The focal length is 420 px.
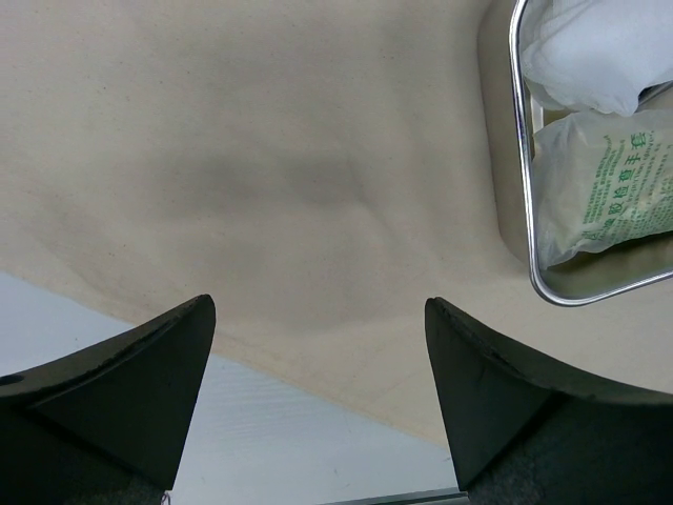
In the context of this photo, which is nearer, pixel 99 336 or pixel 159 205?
pixel 159 205

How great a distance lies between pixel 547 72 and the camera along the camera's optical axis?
17.0cm

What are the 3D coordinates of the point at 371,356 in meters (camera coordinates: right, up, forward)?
(0.023, -0.062, 0.260)

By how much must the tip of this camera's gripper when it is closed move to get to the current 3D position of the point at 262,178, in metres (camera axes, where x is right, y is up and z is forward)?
(-0.031, 0.056, 0.057)

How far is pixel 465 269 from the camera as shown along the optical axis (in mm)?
241

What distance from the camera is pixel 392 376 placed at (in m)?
0.27

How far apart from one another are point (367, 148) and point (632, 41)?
114 millimetres

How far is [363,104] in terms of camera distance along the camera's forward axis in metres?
0.20

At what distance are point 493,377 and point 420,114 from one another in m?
0.15

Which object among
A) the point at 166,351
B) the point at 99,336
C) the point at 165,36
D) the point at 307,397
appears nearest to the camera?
the point at 166,351

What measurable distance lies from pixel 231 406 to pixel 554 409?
238 mm

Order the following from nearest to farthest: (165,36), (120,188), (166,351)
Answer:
(166,351), (165,36), (120,188)

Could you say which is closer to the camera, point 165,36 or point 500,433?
point 500,433

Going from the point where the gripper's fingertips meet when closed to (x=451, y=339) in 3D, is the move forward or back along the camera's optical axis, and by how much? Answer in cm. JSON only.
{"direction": "back", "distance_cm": 3.4}

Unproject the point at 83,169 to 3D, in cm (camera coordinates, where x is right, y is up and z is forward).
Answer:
(-11.9, 4.2, 19.5)

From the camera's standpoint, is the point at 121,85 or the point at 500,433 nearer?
the point at 500,433

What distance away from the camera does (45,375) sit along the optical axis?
77mm

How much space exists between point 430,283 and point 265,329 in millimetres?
101

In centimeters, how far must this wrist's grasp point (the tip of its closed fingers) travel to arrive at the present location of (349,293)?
9.1

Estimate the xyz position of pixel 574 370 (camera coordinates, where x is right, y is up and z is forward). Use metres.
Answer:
(0.049, -0.023, 0.083)

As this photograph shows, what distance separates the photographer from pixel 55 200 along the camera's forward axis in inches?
7.86

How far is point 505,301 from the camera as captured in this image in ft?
0.83

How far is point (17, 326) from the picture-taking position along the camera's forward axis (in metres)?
0.23

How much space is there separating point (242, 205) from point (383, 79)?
92 mm

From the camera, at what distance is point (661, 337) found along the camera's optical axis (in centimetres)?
27.9

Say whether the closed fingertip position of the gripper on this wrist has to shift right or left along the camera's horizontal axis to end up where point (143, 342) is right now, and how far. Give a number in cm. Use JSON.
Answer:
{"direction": "left", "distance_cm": 4.0}

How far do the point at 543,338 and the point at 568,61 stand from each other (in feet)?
0.57
